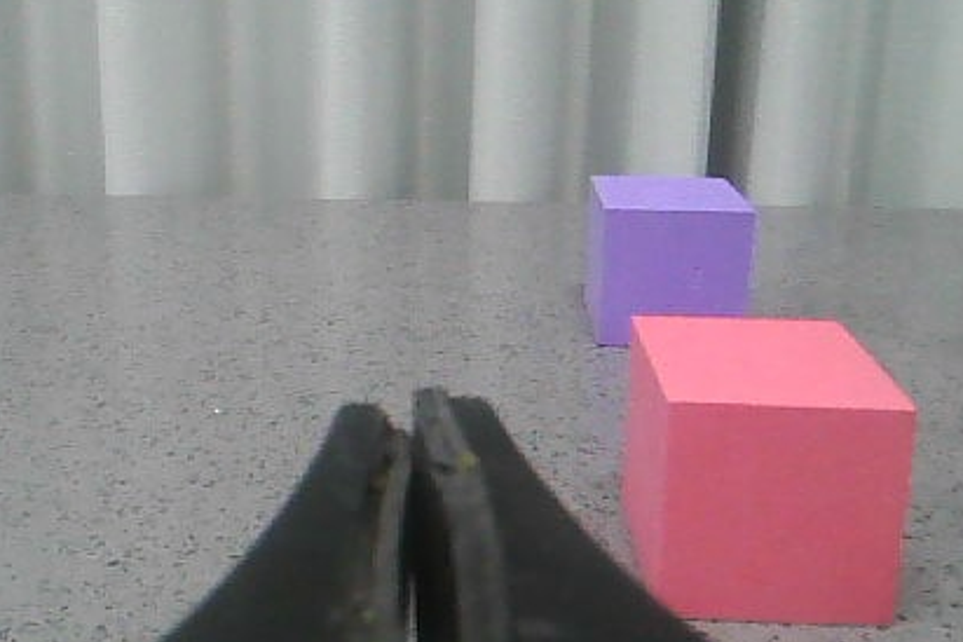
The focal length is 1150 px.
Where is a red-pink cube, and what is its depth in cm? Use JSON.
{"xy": [772, 432], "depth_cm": 27.8}
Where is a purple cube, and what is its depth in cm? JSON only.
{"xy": [668, 237], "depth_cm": 46.5}
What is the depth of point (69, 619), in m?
0.29
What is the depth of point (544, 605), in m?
0.08
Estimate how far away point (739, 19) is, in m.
0.71
